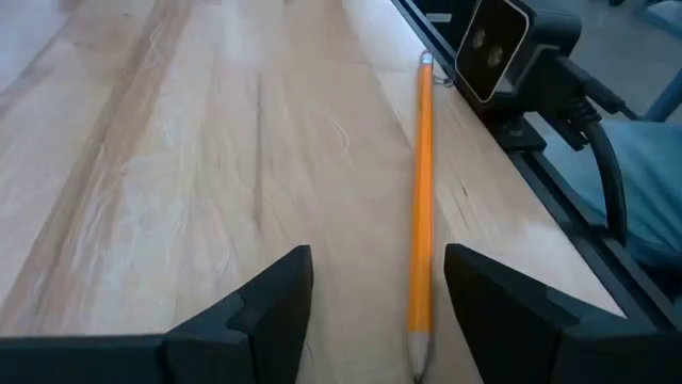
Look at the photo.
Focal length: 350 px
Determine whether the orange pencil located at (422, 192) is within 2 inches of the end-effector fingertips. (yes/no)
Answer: Yes
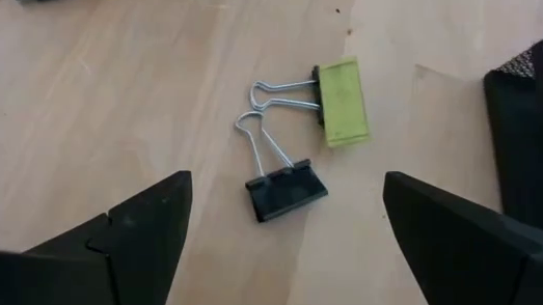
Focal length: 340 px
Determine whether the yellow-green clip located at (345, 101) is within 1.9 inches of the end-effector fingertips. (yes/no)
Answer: No
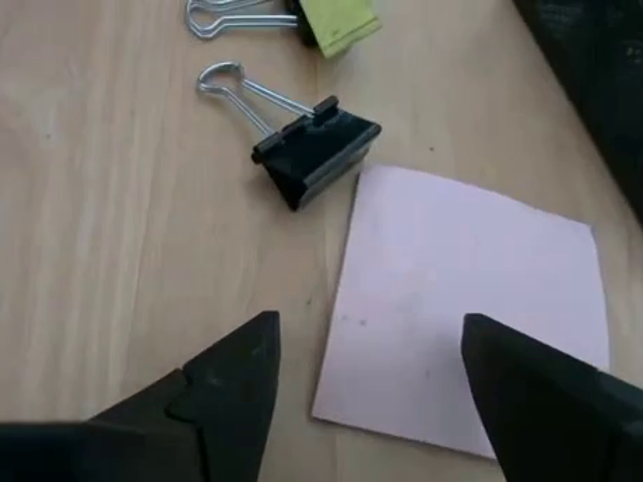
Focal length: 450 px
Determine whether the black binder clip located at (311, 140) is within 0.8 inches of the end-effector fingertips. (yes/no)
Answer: No
